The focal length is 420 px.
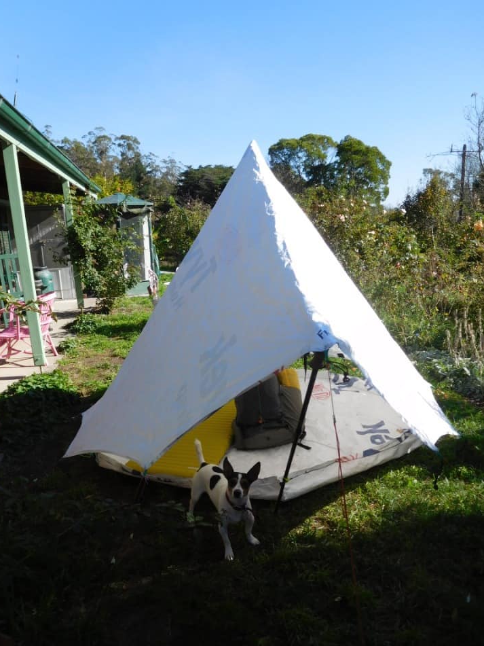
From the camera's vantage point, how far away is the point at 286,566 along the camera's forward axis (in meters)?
2.49

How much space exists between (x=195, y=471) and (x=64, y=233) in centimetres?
807

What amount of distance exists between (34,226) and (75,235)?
3.37 m

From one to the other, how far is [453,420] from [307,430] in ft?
5.24

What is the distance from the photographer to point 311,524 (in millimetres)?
2918

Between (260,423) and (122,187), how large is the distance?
22936 mm

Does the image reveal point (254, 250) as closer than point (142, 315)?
Yes

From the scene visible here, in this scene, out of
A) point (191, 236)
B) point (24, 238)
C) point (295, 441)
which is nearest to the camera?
point (295, 441)

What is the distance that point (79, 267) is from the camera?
9.54 metres

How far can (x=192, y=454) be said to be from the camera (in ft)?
11.9

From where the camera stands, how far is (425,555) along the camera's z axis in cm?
256

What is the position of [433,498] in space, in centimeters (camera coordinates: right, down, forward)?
(142, 130, 311)

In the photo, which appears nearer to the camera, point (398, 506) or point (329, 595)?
point (329, 595)

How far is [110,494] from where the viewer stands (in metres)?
3.29

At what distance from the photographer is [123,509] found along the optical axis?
2865 mm

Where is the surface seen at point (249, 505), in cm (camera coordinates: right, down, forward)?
(5, 113, 261)

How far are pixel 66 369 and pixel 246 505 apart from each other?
4.41 metres

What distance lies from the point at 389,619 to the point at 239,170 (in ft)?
10.4

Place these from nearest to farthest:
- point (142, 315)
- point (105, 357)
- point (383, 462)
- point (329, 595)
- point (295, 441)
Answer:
1. point (329, 595)
2. point (295, 441)
3. point (383, 462)
4. point (105, 357)
5. point (142, 315)

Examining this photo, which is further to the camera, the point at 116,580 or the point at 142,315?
the point at 142,315

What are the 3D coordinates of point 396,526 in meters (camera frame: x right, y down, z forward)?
(1.04, 1.37, 2.83)

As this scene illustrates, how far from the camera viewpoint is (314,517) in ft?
9.79

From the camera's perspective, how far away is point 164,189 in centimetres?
4196
